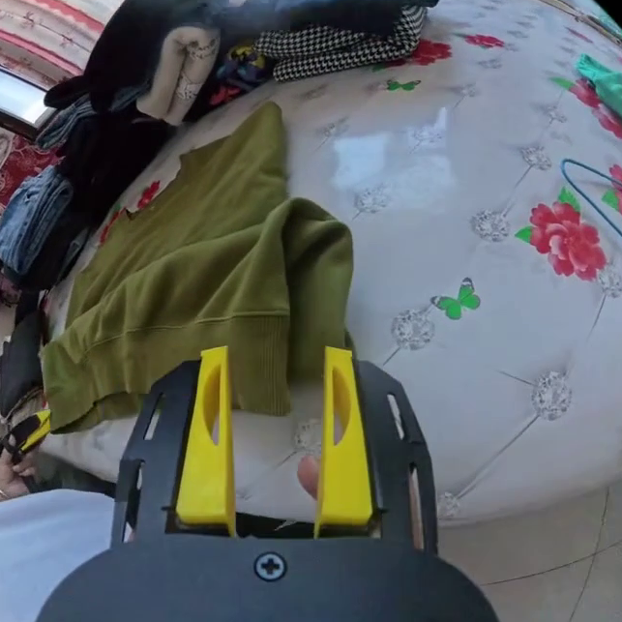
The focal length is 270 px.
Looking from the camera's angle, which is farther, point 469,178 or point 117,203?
point 117,203

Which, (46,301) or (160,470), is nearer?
(160,470)

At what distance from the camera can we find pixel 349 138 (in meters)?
0.306

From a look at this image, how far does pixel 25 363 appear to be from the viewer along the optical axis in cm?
49.8

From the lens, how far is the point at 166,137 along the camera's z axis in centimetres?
61.1

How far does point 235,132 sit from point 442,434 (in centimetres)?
45.6

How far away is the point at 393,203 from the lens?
252mm

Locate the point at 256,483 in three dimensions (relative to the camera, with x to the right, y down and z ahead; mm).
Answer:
(-44, 152, 206)

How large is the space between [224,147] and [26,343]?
824 mm

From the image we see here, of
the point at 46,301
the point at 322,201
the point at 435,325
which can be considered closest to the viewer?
the point at 435,325

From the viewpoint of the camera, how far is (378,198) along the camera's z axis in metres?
0.260

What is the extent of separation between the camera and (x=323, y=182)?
296 mm

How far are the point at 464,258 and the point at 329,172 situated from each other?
17.6cm

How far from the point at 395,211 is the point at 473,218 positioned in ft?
0.233

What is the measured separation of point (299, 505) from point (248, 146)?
1.402 ft

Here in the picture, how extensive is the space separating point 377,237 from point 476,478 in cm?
20.8

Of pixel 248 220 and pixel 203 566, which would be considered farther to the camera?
pixel 248 220

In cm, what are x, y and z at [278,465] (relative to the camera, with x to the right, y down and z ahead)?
(-2.5, 13.0, 20.4)

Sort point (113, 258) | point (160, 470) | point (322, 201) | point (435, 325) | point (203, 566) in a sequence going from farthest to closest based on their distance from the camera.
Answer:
1. point (113, 258)
2. point (322, 201)
3. point (435, 325)
4. point (160, 470)
5. point (203, 566)

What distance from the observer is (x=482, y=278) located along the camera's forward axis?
7.73 inches

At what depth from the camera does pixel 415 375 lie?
19.1cm

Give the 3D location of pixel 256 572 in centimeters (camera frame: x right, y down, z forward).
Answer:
(-0.8, 4.9, 3.6)

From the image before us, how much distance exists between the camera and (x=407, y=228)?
23.7 cm
